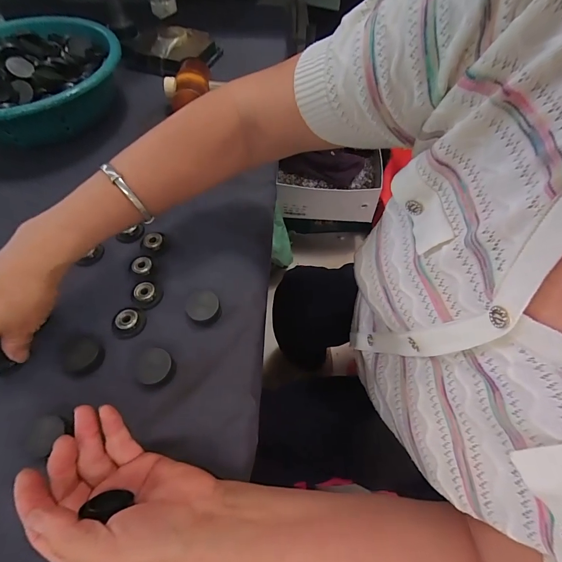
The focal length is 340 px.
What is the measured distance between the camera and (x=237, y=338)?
34.0 cm

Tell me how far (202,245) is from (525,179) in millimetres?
325

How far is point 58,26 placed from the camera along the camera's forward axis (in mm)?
537

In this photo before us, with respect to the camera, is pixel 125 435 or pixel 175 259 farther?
pixel 175 259

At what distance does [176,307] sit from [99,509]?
182 millimetres

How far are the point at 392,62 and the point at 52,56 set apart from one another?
525 mm

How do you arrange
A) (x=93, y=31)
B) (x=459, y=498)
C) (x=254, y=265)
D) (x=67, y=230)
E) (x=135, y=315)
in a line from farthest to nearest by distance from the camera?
1. (x=93, y=31)
2. (x=254, y=265)
3. (x=135, y=315)
4. (x=67, y=230)
5. (x=459, y=498)

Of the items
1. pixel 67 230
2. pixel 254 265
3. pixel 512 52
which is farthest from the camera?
pixel 254 265

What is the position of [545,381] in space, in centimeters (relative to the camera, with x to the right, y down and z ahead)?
(13.8, 5.3, 17.9)

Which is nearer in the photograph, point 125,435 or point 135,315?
point 125,435

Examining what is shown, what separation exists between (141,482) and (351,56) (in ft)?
1.087

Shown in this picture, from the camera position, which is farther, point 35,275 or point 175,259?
point 175,259

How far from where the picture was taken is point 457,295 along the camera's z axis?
0.219m

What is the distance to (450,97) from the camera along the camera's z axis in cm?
19.2

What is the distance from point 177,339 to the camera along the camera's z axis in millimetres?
341

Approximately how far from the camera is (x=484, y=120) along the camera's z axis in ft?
0.596

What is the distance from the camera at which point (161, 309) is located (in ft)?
1.183

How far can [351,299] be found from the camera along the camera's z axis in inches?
21.12

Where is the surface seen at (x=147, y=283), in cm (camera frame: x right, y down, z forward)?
(-14.3, 0.2, 36.7)

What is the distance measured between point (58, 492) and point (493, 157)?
35.3 cm

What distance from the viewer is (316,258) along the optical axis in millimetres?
1005

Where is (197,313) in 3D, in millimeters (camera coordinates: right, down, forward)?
(-82, 31, 338)

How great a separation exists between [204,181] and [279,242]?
56.5cm
